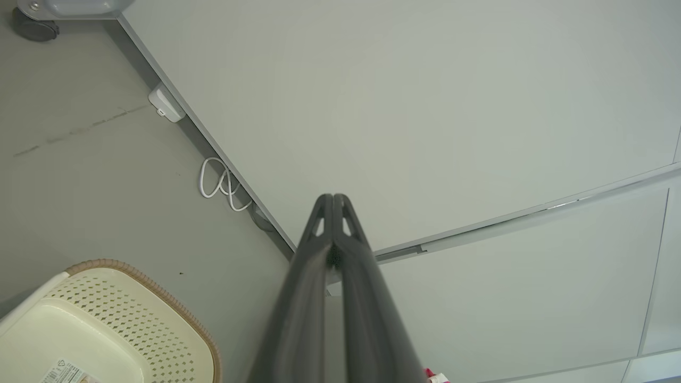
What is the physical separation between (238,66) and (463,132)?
23.38 inches

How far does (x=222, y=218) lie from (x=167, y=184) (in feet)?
0.59

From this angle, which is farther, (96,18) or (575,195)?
(575,195)

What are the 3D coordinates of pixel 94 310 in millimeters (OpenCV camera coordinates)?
(-386, 199, 387)

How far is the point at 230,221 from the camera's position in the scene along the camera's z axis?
0.79 meters

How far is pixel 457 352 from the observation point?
1255 millimetres

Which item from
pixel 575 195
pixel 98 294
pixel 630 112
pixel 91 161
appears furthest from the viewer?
pixel 575 195

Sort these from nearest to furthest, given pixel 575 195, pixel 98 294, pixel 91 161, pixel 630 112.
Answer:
pixel 98 294 < pixel 91 161 < pixel 630 112 < pixel 575 195

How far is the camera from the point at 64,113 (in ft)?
1.54

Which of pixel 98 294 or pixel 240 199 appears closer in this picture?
pixel 98 294

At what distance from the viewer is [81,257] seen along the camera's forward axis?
0.42 metres

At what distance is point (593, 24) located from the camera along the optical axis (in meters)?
0.54

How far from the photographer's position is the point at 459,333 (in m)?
1.17

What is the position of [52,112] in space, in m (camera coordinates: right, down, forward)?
(-0.532, -0.133, 0.450)

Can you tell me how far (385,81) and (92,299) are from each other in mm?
693

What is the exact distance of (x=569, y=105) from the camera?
24.81 inches

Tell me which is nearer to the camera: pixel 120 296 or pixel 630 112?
pixel 120 296

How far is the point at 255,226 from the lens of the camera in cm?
89.3

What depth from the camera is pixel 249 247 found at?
2.714 feet

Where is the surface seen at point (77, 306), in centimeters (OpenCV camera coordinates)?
(-40.6, 19.0, 37.8)

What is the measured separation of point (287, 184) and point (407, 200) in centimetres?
37.4

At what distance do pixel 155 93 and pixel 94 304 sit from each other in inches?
20.31

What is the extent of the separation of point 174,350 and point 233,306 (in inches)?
10.48
